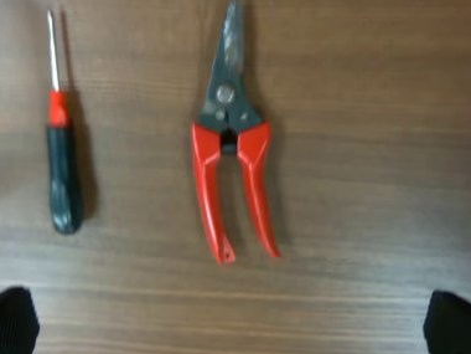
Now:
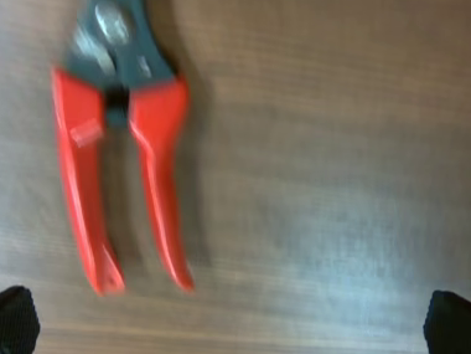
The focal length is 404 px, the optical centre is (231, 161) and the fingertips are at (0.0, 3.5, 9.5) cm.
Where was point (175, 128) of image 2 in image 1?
[264, 153]
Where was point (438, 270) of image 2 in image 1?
[456, 239]
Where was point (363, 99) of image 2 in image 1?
[383, 123]
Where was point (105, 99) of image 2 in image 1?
[222, 139]
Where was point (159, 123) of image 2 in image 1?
[254, 150]
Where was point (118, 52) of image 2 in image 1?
[228, 110]
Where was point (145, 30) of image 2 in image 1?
[242, 95]
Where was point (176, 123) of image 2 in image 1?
[265, 149]
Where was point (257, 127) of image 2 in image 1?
[313, 146]
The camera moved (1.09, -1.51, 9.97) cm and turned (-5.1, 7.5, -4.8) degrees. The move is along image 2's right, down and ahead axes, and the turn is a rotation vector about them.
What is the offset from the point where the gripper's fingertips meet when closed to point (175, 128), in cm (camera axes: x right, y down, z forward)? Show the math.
Same point in image 1: (264, 153)
Lens distortion: small
Corrected for the turn = (264, 153) rotated by (5.1, -7.5, 4.8) degrees = (213, 118)
Shift in x = 213 - 175 = 38 px
Pixels from centre = 213 - 231 = -18 px
Depth = (focal length * move right - pixels from centre * move ahead) / shift = (404 * 1.09 - (-18) * 9.97) / 38 = (440.36 - (-179.46)) / 38 = 619.82 / 38 = 16.3 cm
Right of the camera = (x - centre x) * depth / focal length = (175 - 231) * 16.3 / 404 = -2.3 cm
Down from the camera = (y - centre y) * depth / focal length = (128 - 161) * 16.3 / 404 = -1.3 cm
Offset = (right, down, depth) - fingertips = (-2.3, -1.3, 16.3) - (0.0, 3.5, 9.5) = (-2.3, -4.8, 6.8) cm
Is that point where the fingertips would close? no
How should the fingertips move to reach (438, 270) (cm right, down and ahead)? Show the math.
Same point in image 1: (456, 239)
Lens distortion: small
Corrected for the turn = (456, 239) rotated by (5.1, -7.5, 4.8) degrees = (383, 214)
Shift in y = 214 - 270 = -56 px
Pixels from centre = 214 - 161 = 53 px
Depth = (focal length * move down - pixels from centre * move ahead) / shift = (404 * (-1.51) - 53 * 9.97) / (-56) = (-610.04 - 528.41) / (-56) = -1138.45 / (-56) = 20.3 cm
Right of the camera = (x - centre x) * depth / focal length = (438 - 231) * 20.3 / 404 = 10.4 cm
Down from the camera = (y - centre y) * depth / focal length = (270 - 161) * 20.3 / 404 = 5.5 cm
Offset = (right, down, depth) - fingertips = (10.4, 5.5, 20.3) - (0.0, 3.5, 9.5) = (10.4, 2.0, 10.8) cm
Is that point where the fingertips would close? no
